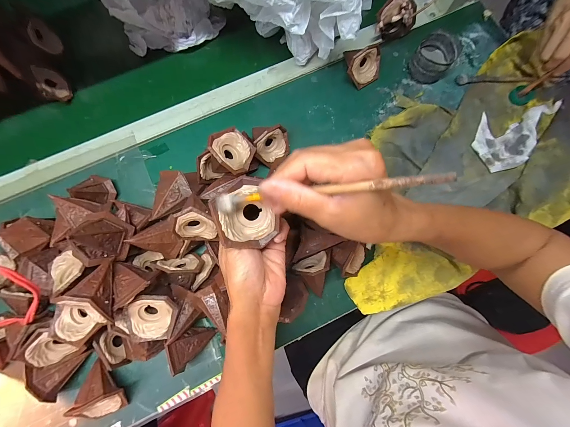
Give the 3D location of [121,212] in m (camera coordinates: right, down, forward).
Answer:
(-0.218, -0.002, 0.327)

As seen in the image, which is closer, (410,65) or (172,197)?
(172,197)

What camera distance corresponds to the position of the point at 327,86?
45.2 cm

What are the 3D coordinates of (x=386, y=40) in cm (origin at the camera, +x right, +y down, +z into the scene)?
(19.3, -33.1, 46.9)

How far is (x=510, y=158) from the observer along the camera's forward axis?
0.416 metres

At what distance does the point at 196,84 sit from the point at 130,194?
0.233 m

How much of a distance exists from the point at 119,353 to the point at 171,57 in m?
0.497

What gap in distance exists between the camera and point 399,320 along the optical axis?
421 mm

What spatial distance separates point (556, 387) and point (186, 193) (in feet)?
1.422

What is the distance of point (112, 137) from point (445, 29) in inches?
24.12

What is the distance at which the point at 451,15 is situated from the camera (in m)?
0.472

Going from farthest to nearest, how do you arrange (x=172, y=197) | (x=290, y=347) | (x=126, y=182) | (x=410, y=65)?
(x=290, y=347) → (x=410, y=65) → (x=126, y=182) → (x=172, y=197)

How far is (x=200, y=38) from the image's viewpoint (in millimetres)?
451

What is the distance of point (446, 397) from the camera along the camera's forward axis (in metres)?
0.239

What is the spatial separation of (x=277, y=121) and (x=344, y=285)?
304 millimetres

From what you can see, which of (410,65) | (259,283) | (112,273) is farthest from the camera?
(410,65)

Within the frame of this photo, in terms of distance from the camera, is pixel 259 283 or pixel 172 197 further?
pixel 172 197

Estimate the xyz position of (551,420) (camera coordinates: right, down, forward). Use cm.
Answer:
(19.9, 15.5, 18.4)

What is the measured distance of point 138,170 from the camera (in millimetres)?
416

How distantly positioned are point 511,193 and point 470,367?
29.3 centimetres

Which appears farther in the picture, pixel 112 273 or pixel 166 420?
pixel 166 420

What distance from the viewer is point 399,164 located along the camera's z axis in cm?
41.5

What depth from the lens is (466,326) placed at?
1.319 feet
